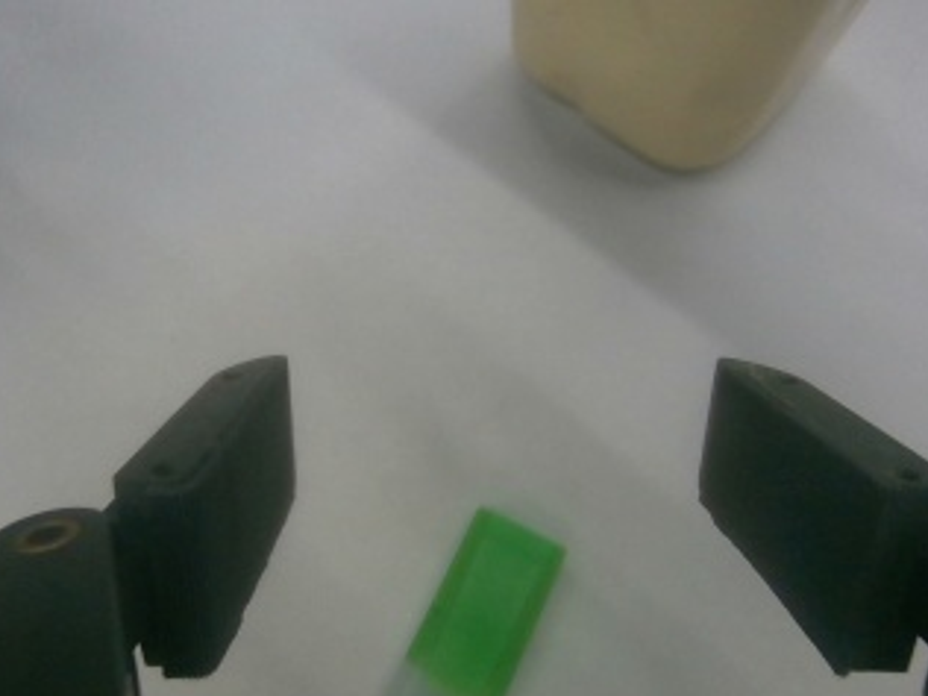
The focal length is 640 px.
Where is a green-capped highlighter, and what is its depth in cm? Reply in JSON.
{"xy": [474, 638], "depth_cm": 14.5}
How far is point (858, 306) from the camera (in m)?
0.184
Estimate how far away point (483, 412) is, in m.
0.178
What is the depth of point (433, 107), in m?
0.214
